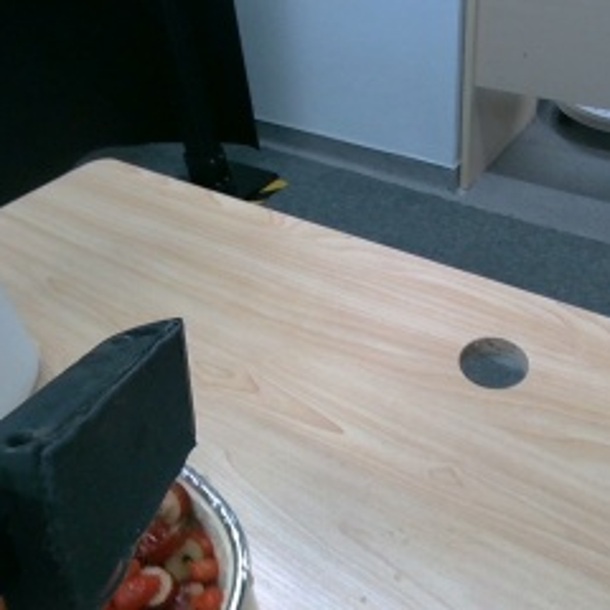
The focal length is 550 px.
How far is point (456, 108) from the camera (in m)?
1.525
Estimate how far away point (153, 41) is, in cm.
156.3
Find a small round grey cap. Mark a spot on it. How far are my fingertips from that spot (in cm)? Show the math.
Where the fingertips would meet: at (433, 337), depth ≈ 11.2 cm
Small round grey cap: at (494, 364), depth ≈ 40.0 cm
Forward = object depth - fingertip depth = 40.0 - 11.2 = 28.8 cm
Right of the fingertips ≈ 6.7 cm
Down from the fingertips ≈ 3.7 cm
Total distance = √(forward² + right² + down²) = √(28.8² + 6.7² + 3.7²) = 29.8 cm
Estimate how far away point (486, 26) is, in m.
1.374
